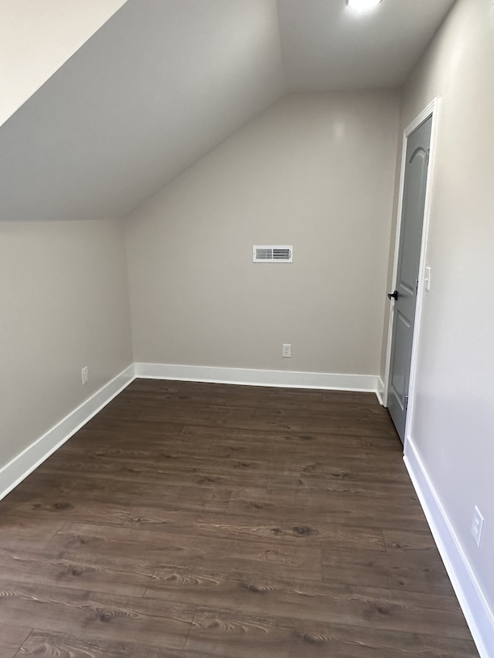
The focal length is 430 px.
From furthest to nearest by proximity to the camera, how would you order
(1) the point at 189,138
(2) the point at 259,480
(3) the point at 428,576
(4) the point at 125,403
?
(4) the point at 125,403 > (1) the point at 189,138 > (2) the point at 259,480 > (3) the point at 428,576

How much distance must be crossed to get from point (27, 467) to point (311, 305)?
7.85 ft

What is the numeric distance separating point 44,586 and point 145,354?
2404mm

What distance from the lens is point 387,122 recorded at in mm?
3243

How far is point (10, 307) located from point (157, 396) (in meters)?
1.56

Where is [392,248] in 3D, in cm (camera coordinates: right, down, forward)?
(113, -63, 333)

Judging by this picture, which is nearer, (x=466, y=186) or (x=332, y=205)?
(x=466, y=186)

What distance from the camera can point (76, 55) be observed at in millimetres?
1500

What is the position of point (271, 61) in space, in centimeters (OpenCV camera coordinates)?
(15, -164, 262)

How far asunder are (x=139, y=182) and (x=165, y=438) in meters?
1.85

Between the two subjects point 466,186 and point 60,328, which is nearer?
point 466,186

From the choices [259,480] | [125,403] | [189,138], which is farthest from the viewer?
[125,403]

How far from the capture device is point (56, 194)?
7.89ft

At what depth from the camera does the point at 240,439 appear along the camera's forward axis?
297 centimetres

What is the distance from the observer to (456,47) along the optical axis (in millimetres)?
1985

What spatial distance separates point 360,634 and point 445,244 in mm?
1695

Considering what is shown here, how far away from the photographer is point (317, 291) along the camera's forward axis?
3.63 metres

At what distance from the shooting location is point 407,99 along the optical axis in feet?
9.76

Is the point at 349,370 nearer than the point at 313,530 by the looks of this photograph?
No

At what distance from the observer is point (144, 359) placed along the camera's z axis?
13.3 ft

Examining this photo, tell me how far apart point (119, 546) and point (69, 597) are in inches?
11.7

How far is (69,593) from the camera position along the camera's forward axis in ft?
5.76

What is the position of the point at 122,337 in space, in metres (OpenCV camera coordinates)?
(-1.10, 0.07, 3.80)
